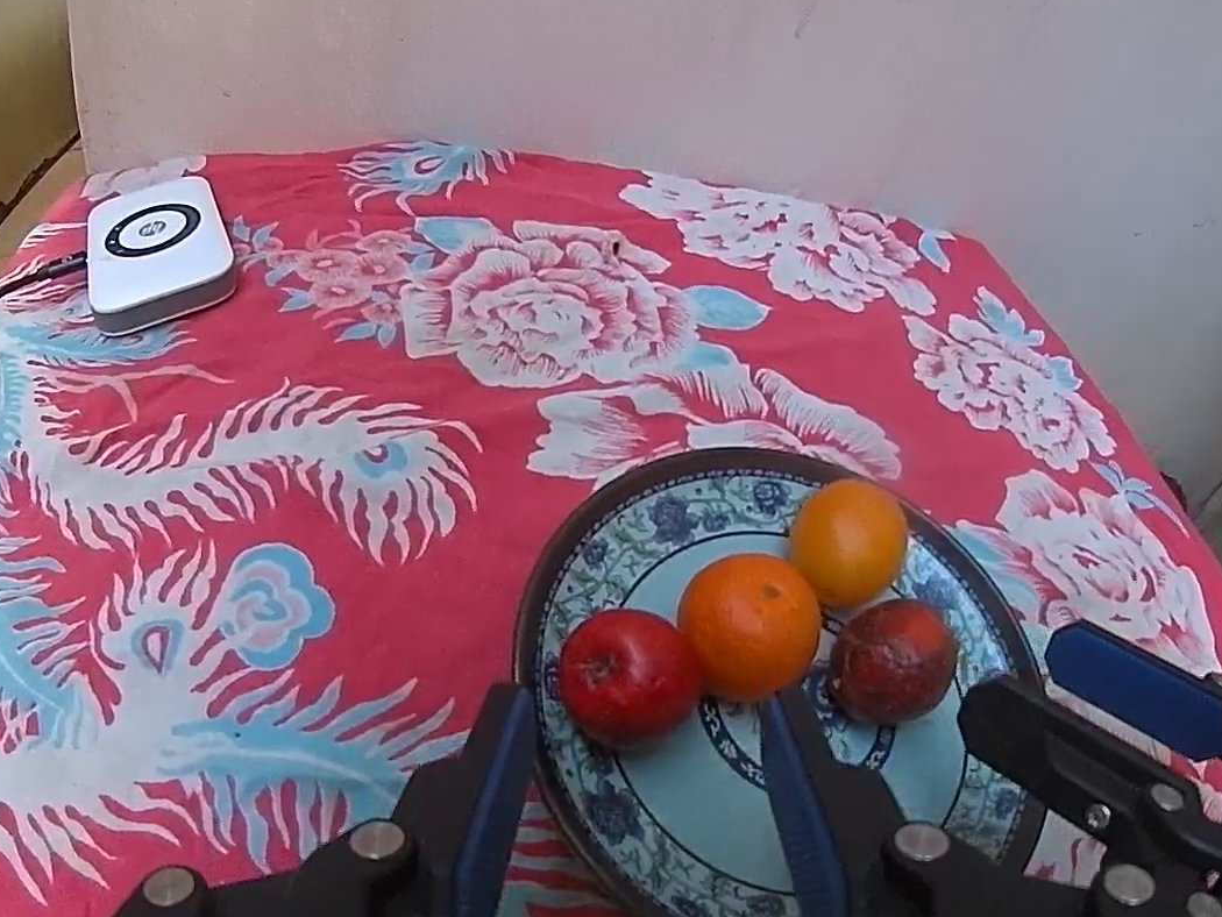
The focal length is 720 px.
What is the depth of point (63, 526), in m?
0.15
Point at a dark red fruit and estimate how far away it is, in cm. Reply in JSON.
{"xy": [629, 669], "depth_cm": 14.3}
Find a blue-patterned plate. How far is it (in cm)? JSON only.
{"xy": [674, 822], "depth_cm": 14.9}
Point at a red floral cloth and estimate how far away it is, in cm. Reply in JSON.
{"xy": [183, 585], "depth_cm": 15.6}
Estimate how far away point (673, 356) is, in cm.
25.7
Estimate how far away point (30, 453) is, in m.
0.16
